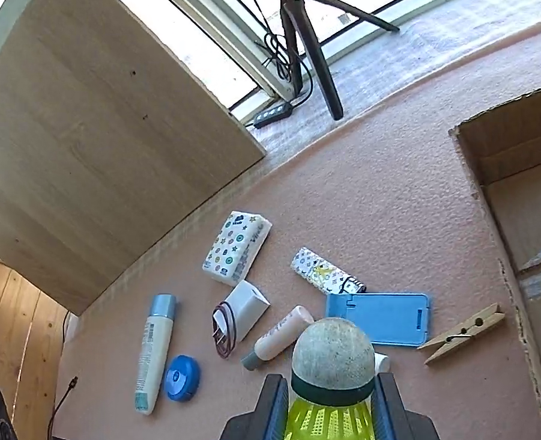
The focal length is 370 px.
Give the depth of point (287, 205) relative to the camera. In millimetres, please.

It's about 397 mm away.

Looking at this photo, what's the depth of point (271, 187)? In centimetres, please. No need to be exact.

About 44 cm.

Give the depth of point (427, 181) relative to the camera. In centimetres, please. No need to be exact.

That's 29 cm.

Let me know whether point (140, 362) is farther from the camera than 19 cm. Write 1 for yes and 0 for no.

1

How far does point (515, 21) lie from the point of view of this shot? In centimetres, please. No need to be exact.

Maybe 33 cm.

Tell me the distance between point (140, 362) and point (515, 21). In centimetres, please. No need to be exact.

approx 61 cm

